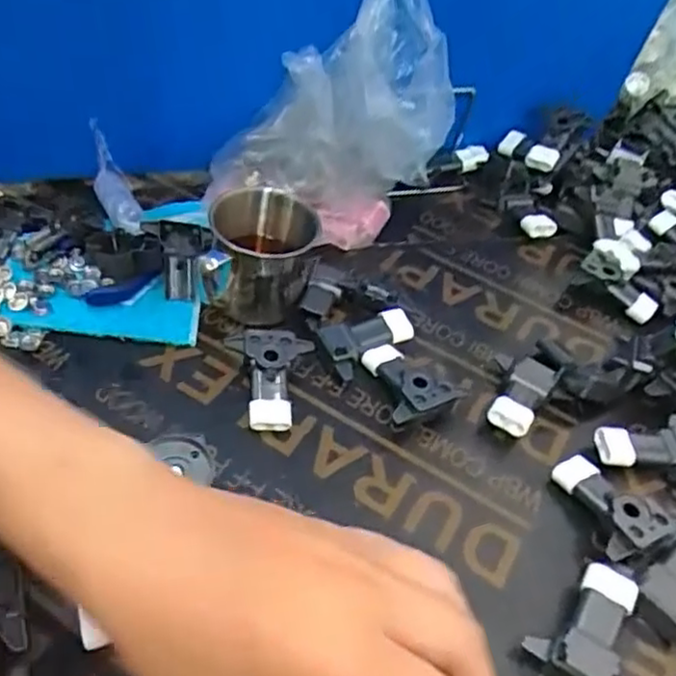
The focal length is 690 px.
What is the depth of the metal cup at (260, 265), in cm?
48.0
